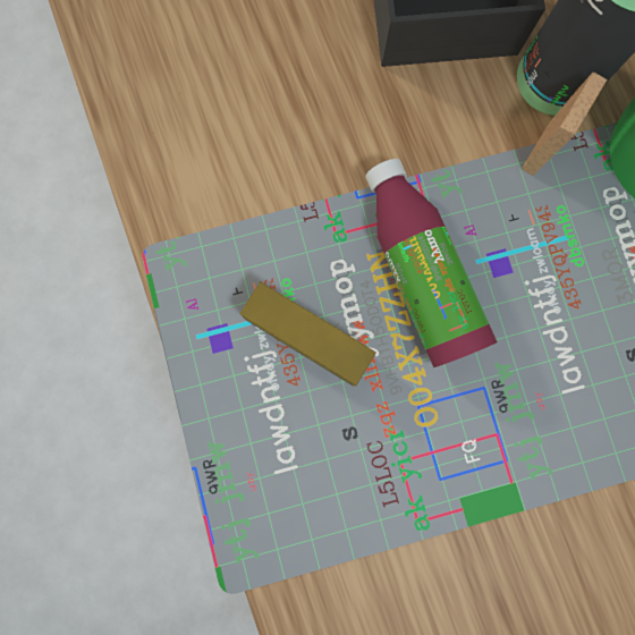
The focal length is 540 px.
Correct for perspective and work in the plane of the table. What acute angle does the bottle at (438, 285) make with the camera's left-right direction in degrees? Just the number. 68
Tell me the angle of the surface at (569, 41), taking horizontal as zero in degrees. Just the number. 90
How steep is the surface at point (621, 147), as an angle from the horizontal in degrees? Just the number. 81
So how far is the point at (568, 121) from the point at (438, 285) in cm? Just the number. 14.7
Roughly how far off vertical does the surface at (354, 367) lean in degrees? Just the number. 90
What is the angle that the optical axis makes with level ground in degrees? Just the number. 82
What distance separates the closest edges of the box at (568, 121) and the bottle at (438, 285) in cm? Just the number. 9.1
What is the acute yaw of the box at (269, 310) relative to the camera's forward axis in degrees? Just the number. 59
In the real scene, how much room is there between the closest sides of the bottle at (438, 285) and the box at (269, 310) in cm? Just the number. 3.8
